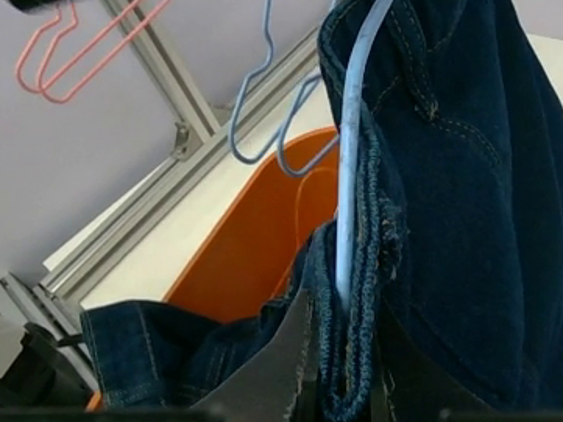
(1) Along the viewing direction, how far away is the point at (33,17), in inches? Digits only.
Solution: 31.9
(2) At what distance from the camera does the point at (292,388) appear, in inches? Digits only.
Solution: 3.4
(3) From this vantage point, how far off is the point at (286,279), in inches? Digits only.
Solution: 25.4
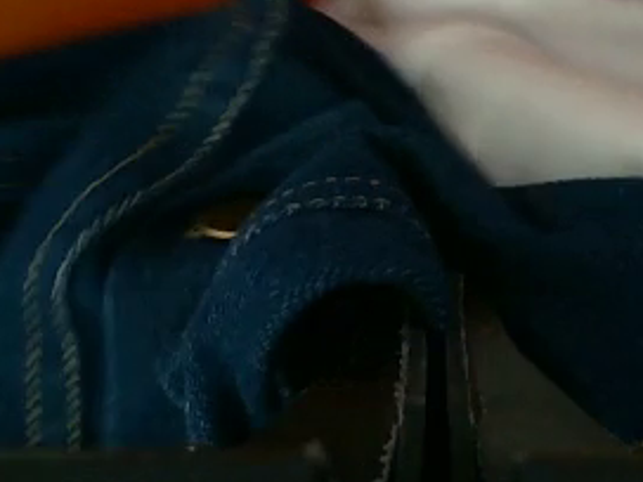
(4) Along the viewing direction, how far away is the point at (152,244), in inches? Digits only.
Solution: 6.4
(5) At what distance from the camera does the point at (589,249) appear, in inches? Digits only.
Solution: 5.5
(6) From this vantage point, how far off is the point at (466,376), in inches? Digits only.
Solution: 3.9
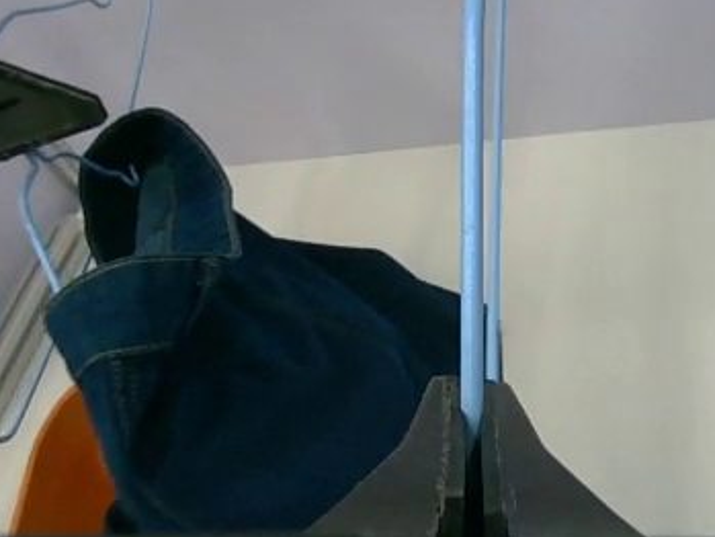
(7) Along the viewing direction, how far away is the point at (593,501), in inches? Digits only.
Solution: 3.4
(8) At what distance from the camera does the point at (593,66) appear, in inches? Digits only.
Solution: 31.9
(9) From this vantage point, how far off is the point at (33,17), in inches? Digits only.
Solution: 39.0
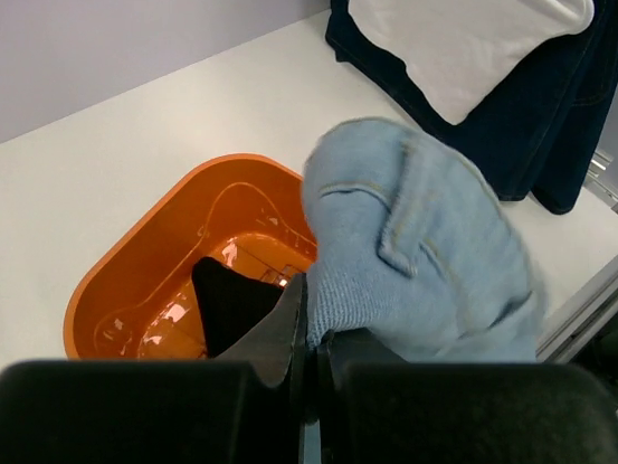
(10) Along the viewing direction, how far away is the point at (196,261), in inches? Digits only.
Solution: 21.9
(11) At what distance from the camera does the point at (49,186) appear, in inches? Digits only.
Solution: 25.7
(12) From this vantage point, how far off is the point at (399,15), in inches? Digits only.
Solution: 25.2
